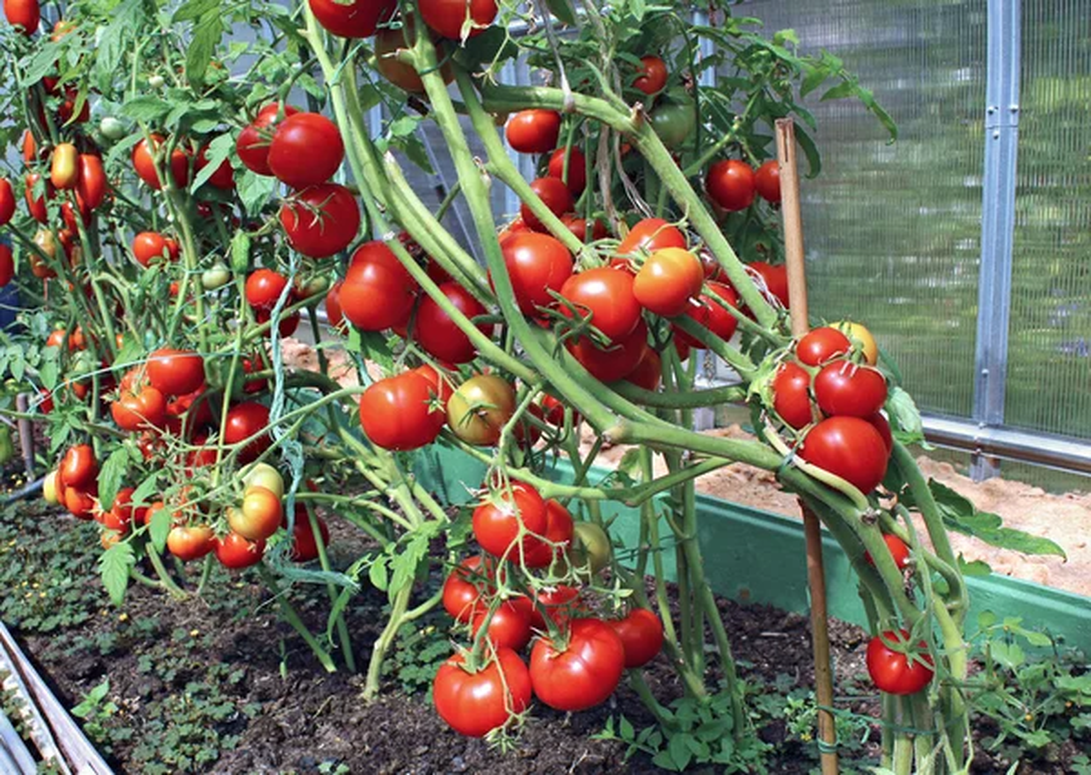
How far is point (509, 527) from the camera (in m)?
1.046
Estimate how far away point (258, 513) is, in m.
1.686
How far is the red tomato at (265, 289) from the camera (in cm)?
181.4
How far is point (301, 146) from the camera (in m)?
1.119
